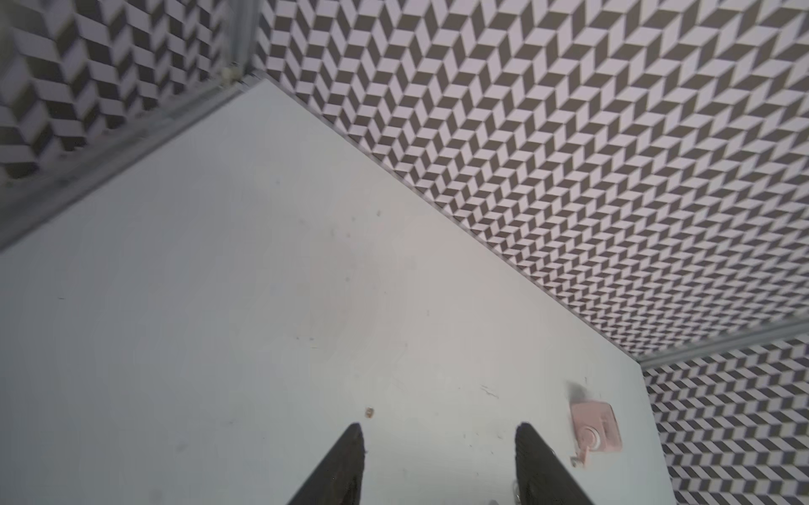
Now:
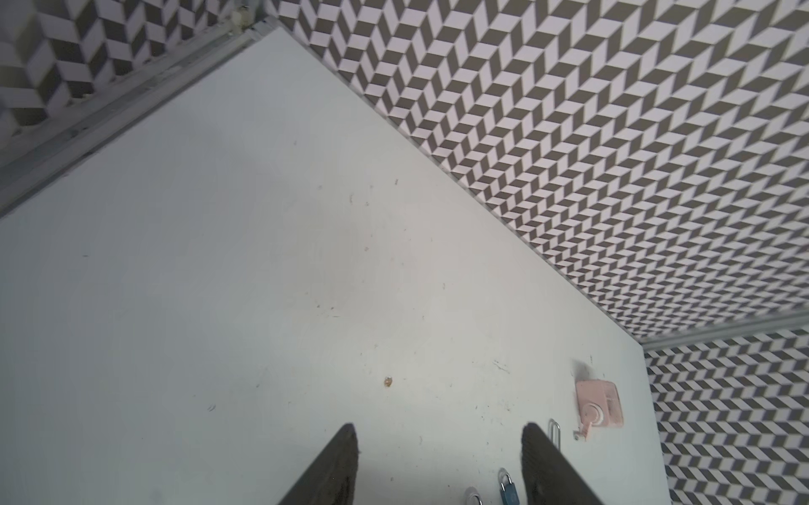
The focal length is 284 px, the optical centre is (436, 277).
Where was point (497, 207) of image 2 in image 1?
[481, 233]
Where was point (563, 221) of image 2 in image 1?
[546, 243]
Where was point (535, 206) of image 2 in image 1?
[518, 230]
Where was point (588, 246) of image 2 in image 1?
[574, 266]
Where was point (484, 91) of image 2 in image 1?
[459, 126]
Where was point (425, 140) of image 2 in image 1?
[407, 173]
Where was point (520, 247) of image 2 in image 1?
[507, 270]
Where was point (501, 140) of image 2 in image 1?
[479, 170]
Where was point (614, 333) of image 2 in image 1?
[609, 352]
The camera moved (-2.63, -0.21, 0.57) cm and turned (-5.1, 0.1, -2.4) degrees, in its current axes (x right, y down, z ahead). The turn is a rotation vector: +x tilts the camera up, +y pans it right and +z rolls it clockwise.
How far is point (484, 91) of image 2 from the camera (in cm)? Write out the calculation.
Match in image 1: (459, 126)
Lens distortion: small, but non-square pixels can throw off triangulation
Depth by eye ≈ 44.8 cm
